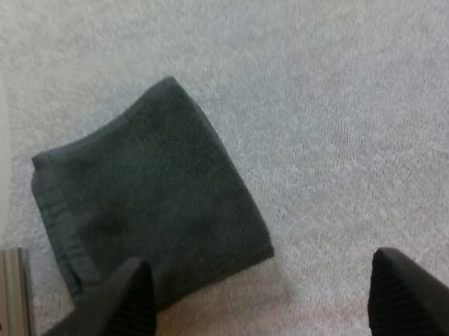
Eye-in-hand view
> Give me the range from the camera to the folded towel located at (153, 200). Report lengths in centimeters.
The camera sees the folded towel located at (153, 200) at a depth of 36.3 cm.
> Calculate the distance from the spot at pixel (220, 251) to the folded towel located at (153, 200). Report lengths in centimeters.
The straight-line distance between the spot at pixel (220, 251) and the folded towel located at (153, 200) is 6.6 cm.
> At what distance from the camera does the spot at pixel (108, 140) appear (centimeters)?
The spot at pixel (108, 140) lies at roughly 37.7 cm from the camera.
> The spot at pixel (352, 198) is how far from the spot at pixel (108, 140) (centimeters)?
The 3D distance between the spot at pixel (108, 140) and the spot at pixel (352, 198) comes to 20.2 cm.
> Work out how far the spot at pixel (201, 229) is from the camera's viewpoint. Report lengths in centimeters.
The camera is separated from the spot at pixel (201, 229) by 34.9 cm.
